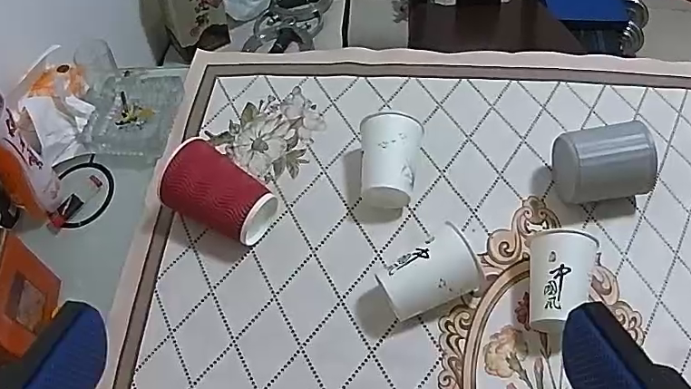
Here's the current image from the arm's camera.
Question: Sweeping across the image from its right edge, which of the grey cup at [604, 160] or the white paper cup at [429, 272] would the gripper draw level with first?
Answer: the grey cup

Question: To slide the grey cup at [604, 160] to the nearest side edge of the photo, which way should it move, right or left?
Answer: right

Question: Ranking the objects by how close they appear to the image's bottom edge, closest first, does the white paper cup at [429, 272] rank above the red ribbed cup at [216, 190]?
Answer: yes

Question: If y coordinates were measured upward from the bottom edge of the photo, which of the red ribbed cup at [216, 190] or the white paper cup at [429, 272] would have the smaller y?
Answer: the white paper cup

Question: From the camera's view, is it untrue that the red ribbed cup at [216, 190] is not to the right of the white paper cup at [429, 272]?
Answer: no

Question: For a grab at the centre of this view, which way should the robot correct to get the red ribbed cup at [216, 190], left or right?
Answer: left

